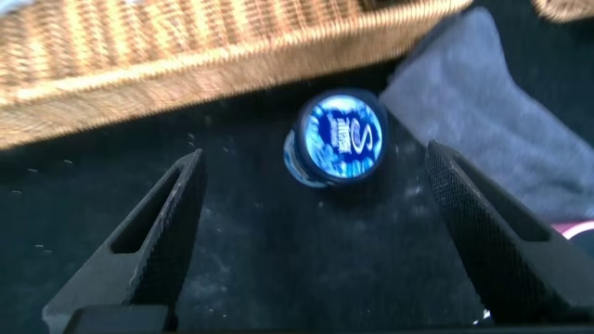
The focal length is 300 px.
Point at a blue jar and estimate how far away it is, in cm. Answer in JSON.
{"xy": [337, 140], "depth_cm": 15.0}
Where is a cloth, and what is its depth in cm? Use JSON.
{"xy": [455, 97], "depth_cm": 21.5}
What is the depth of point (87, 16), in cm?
20.9
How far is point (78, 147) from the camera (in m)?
0.214
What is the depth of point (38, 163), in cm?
21.0
